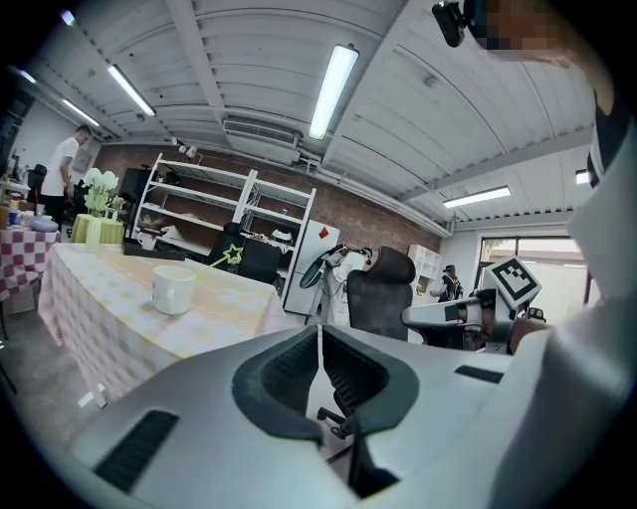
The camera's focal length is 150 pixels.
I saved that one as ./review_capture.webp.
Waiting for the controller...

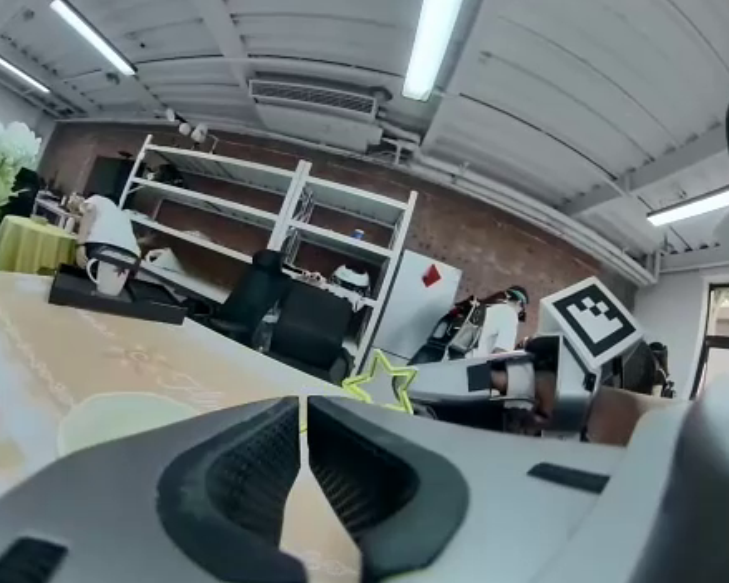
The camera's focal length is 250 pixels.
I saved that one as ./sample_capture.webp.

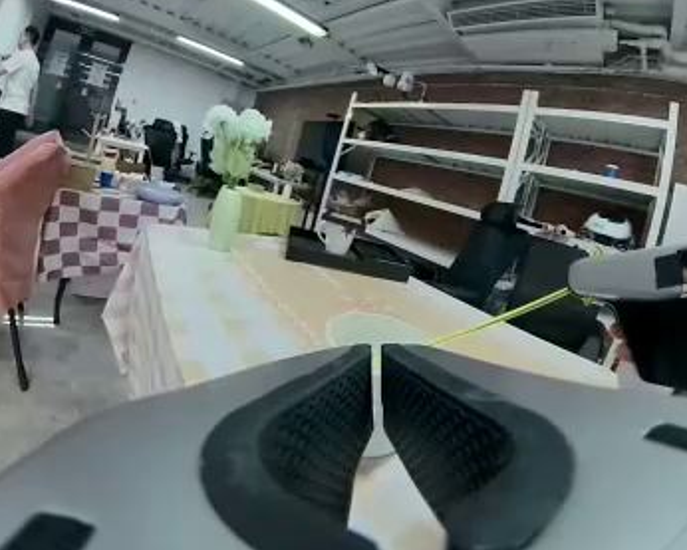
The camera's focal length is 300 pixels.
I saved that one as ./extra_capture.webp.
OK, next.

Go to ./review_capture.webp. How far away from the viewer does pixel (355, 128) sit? 1.73 metres.
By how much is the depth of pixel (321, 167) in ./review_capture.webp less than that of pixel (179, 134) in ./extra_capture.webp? 1.52 metres.
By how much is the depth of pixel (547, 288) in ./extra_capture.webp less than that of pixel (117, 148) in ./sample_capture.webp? 0.84 metres.
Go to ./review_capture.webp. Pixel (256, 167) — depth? 2.57 metres.
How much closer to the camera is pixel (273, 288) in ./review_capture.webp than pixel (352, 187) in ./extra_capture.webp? 2.55 metres.
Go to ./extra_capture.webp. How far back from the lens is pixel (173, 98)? 4.47 metres.
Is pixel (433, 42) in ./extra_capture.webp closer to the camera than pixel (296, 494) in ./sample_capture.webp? No.
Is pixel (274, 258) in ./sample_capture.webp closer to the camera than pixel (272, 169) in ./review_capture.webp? Yes.
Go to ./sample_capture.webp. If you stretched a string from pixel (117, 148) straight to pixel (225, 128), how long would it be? 2.00 metres.
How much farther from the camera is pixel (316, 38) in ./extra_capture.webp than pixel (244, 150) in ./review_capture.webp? 0.93 metres.
